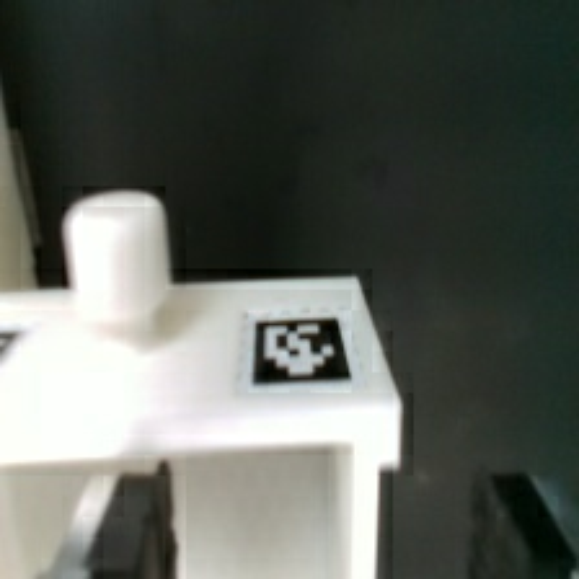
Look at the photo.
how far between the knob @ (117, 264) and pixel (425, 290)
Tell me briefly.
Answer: approx 0.127m
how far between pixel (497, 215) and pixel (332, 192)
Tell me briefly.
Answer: approx 0.070m
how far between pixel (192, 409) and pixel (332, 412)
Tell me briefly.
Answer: approx 0.029m
